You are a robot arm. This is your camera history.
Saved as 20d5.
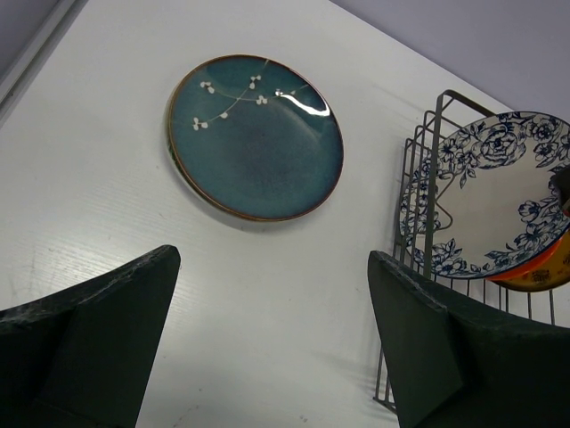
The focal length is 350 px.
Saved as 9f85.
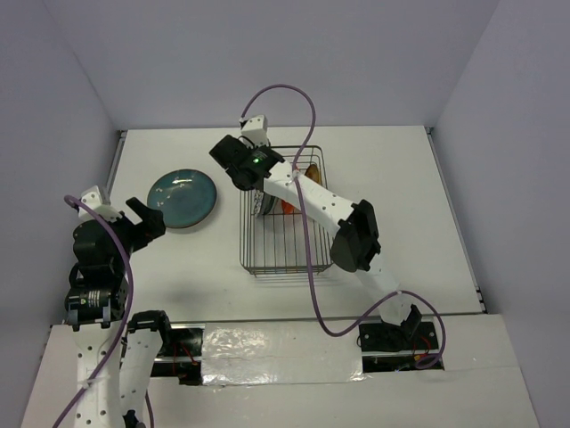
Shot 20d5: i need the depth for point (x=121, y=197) 14.4 in.
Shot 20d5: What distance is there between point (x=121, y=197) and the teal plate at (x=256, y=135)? 6.7 in.
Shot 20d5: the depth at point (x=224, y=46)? 18.4 in.
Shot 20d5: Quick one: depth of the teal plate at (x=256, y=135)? 16.9 in.
